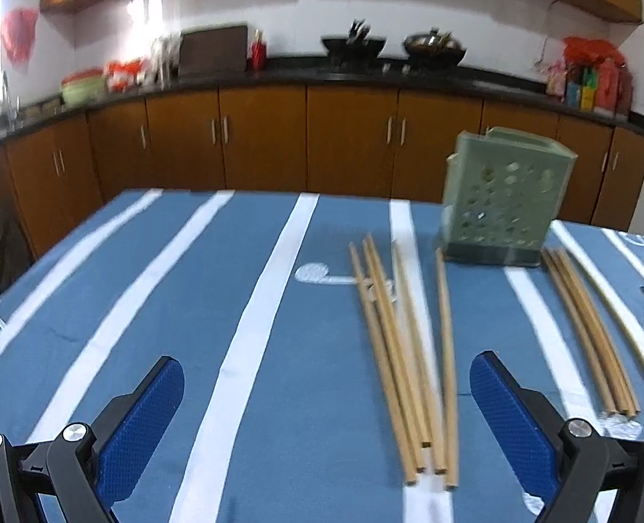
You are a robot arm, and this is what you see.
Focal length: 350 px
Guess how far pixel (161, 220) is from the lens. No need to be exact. About 440 millimeters
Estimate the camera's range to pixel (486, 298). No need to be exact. About 309 millimeters
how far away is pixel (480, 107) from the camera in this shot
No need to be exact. About 1263 millimeters
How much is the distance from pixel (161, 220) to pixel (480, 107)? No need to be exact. About 1361 millimeters
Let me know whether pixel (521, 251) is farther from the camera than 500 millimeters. No
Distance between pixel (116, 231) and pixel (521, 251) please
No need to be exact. About 516 millimeters
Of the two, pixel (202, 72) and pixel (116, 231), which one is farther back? Pixel (202, 72)
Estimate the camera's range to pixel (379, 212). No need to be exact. About 462 millimeters
